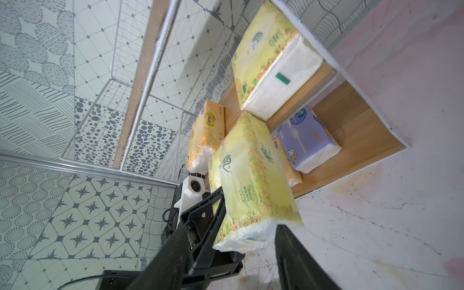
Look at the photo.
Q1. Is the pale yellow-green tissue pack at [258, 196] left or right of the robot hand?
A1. right

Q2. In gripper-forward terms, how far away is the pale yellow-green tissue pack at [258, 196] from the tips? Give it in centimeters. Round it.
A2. around 3cm

